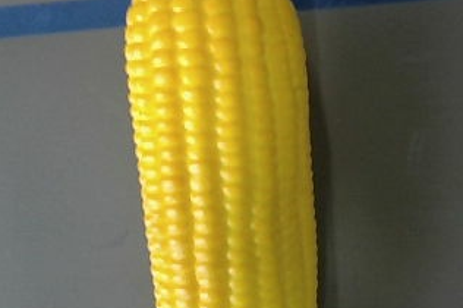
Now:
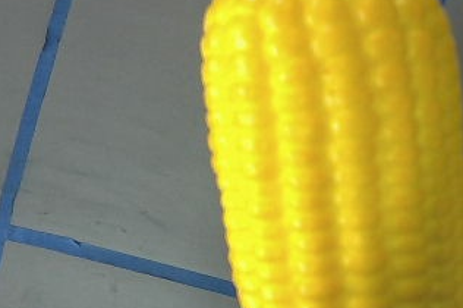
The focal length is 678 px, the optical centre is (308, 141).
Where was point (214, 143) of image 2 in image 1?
moved
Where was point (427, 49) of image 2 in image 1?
moved
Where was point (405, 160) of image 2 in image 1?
moved
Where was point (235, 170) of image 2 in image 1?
moved
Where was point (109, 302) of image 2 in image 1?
out of view
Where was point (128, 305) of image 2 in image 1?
out of view
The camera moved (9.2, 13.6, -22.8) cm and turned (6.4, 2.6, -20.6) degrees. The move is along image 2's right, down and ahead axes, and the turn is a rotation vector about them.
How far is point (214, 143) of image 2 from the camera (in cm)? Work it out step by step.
Match in image 1: it moved, so can't triangulate
Depth by eye ≈ 12.6 cm
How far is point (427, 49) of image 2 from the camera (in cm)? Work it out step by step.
Match in image 1: it moved, so can't triangulate
Depth by eye ≈ 11.9 cm
